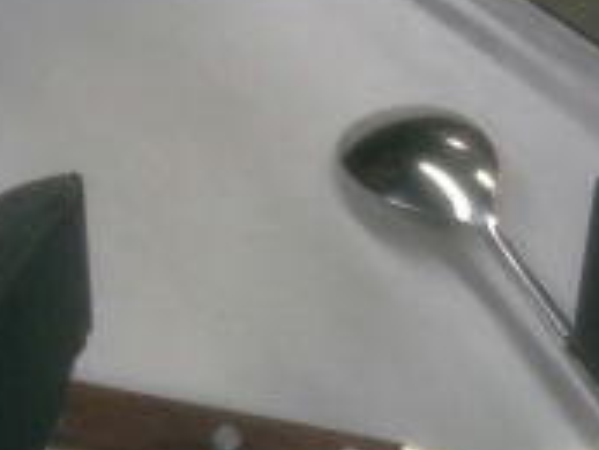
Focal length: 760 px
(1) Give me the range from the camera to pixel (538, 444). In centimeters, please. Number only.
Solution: 17.1
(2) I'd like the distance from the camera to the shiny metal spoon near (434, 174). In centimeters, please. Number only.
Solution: 19.4
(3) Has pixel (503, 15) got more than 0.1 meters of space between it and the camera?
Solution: yep
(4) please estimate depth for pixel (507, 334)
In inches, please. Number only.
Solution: 7.2
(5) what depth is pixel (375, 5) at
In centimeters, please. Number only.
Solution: 24.1
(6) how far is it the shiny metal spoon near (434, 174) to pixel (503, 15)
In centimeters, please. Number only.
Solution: 7.3
